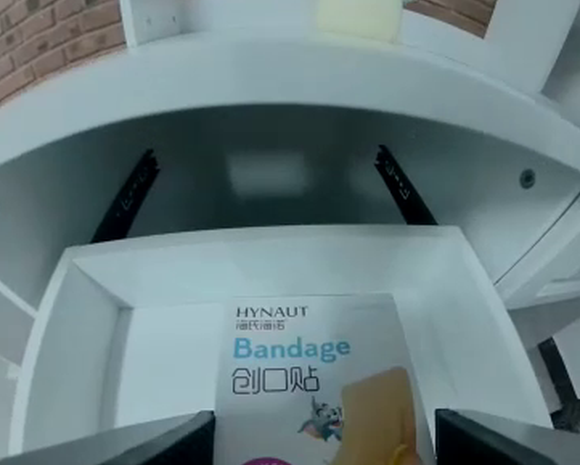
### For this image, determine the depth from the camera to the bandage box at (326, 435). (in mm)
about 72mm

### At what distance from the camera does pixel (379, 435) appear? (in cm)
about 7.0cm

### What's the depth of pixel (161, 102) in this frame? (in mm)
about 60mm

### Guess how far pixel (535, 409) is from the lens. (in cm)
about 7.6cm

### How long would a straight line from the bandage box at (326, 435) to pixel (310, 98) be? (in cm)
about 11.3cm

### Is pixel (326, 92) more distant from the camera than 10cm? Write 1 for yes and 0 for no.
0

